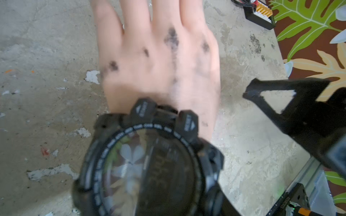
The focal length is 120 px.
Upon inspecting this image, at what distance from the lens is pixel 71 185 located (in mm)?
127

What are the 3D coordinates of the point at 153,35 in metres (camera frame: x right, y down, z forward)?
(-0.012, -0.044, 0.080)

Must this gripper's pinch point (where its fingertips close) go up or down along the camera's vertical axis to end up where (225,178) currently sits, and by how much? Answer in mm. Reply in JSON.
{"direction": "down", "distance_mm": 76}

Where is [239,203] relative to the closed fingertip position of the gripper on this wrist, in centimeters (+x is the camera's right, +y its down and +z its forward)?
(12.9, 12.4, 13.6)

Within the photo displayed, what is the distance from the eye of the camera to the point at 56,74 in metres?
0.135

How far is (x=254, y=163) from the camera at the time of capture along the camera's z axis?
0.889ft

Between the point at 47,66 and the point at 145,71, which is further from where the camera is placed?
the point at 47,66

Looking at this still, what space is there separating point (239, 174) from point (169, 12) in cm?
28.2

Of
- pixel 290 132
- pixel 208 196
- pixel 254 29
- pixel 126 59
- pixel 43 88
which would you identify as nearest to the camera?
pixel 208 196

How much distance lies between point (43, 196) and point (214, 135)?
0.234 metres

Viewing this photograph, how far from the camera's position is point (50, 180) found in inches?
4.73

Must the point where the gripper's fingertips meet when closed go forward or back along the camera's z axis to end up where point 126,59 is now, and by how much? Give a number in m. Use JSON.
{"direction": "back", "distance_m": 0.018}

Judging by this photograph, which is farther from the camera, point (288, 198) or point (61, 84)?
point (288, 198)

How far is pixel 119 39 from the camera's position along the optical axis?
0.080 metres

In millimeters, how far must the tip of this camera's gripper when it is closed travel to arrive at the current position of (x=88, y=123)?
112

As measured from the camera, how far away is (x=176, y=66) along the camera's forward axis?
0.082 meters

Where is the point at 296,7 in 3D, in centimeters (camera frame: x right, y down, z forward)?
(44.9, -33.1, 43.6)

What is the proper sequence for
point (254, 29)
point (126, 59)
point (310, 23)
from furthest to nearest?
point (310, 23), point (254, 29), point (126, 59)

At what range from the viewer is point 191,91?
0.089m

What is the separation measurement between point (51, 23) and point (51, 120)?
0.345ft

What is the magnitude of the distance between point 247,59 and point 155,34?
32.8 cm

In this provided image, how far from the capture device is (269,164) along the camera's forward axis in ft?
0.974

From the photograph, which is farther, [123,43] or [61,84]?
[61,84]

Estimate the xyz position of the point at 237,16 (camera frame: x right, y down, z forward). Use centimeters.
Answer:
(18.2, -23.1, 33.4)

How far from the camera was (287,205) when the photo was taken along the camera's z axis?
285mm

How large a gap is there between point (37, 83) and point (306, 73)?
710 millimetres

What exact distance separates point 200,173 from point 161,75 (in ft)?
0.187
